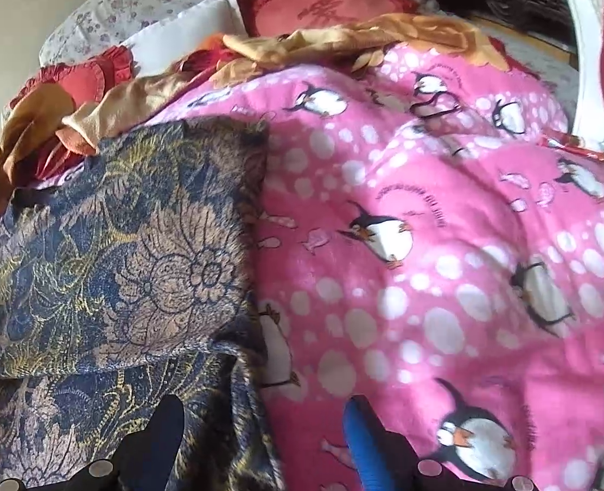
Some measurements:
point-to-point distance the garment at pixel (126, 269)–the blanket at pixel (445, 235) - 19.8 centimetres
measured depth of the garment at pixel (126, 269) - 19.5 centimetres
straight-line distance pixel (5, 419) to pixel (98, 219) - 18.6 centimetres
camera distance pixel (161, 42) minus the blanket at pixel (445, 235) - 44.6 centimetres
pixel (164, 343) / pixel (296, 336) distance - 7.2 centimetres
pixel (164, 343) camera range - 16.5 centimetres
